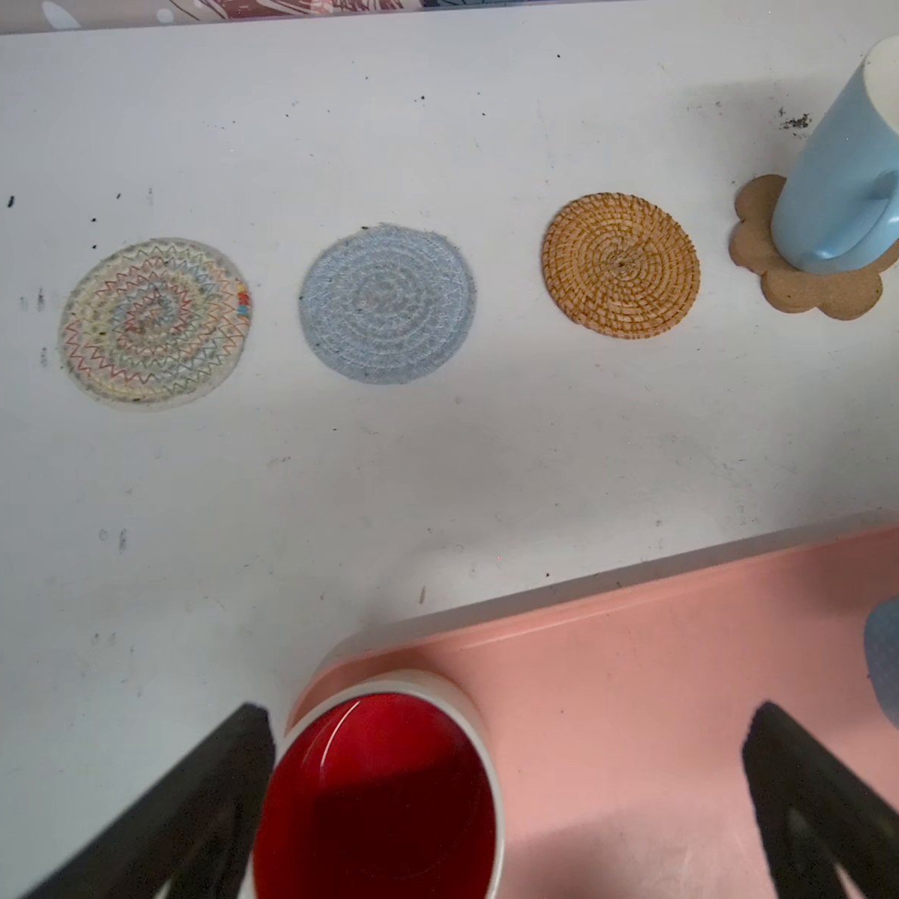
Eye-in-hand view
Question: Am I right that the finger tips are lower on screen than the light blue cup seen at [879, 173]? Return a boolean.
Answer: true

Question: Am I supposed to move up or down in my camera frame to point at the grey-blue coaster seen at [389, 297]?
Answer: up

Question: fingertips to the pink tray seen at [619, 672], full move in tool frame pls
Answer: right: 6.0 cm, down: 13.1 cm, forward: 12.0 cm

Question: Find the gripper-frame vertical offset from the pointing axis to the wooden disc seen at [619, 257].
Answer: up: 3.7 cm

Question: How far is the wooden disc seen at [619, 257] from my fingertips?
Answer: about 30.6 cm

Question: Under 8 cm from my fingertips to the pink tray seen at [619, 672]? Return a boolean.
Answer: false

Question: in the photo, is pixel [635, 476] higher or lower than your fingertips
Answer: higher

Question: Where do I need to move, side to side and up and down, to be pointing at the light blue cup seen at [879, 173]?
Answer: right: 19.5 cm, up: 8.5 cm

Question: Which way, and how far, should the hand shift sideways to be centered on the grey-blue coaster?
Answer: left: 7.0 cm

